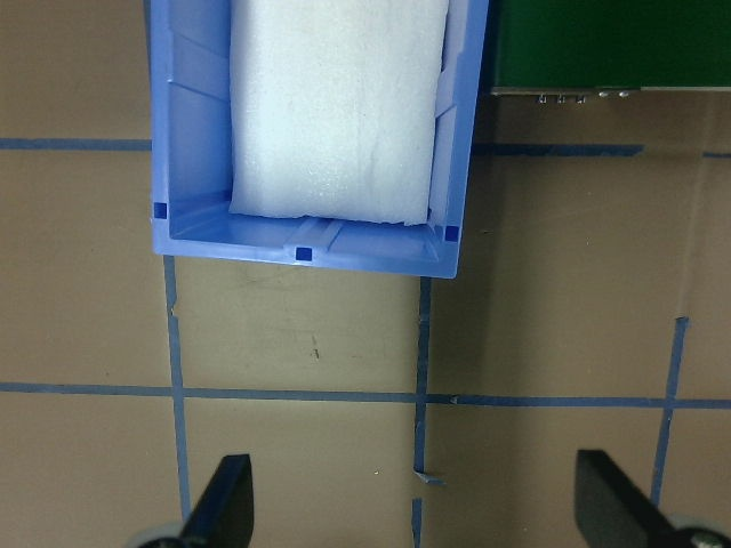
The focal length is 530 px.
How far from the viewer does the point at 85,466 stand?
546 mm

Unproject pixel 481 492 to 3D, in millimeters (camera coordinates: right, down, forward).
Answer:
(115, 221, 540)

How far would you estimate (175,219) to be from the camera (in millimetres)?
360

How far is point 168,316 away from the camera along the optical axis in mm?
506

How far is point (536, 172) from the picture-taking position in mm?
466

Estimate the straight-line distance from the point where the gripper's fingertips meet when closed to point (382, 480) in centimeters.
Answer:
40.8

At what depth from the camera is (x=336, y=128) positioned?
432 millimetres

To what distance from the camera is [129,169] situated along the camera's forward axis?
47.5 centimetres

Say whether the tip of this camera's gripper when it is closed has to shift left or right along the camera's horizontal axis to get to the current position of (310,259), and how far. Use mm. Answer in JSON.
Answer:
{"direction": "left", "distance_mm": 53}

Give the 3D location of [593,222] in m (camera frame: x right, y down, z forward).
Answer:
(0.201, -0.048, 0.474)

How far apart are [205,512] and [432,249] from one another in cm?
30.0

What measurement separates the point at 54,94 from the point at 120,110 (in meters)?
0.059

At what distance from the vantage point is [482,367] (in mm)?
509

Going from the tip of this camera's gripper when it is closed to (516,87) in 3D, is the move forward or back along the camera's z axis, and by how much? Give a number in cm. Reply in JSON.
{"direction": "forward", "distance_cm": 22.1}

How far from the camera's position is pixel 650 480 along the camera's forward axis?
20.93 inches

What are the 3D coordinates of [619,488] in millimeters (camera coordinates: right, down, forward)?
(58, 49, 122)

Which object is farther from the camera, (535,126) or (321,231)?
(535,126)

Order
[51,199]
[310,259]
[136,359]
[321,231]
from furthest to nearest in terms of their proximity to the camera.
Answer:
[136,359] > [51,199] > [321,231] > [310,259]

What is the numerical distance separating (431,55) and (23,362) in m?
0.480

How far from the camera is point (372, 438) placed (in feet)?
1.736

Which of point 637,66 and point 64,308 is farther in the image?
point 64,308

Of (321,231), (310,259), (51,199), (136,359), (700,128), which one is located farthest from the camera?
(136,359)

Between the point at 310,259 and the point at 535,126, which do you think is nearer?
the point at 310,259

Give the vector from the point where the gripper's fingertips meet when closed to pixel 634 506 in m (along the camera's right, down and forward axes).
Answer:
(0.045, -0.008, -0.046)

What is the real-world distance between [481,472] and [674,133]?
36.3cm

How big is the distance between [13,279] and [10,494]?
0.783 ft

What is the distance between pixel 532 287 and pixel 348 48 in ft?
0.863
